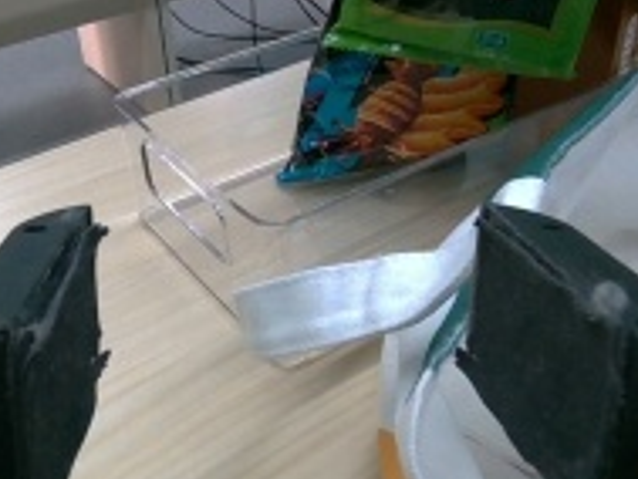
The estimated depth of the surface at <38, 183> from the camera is 0.452 m.
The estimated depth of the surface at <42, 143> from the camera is 1.766 m.
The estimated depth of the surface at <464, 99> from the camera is 0.399 m.
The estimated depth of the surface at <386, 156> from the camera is 0.419 m.
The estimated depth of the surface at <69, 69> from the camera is 2.128 m.
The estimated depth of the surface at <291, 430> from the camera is 0.301 m.
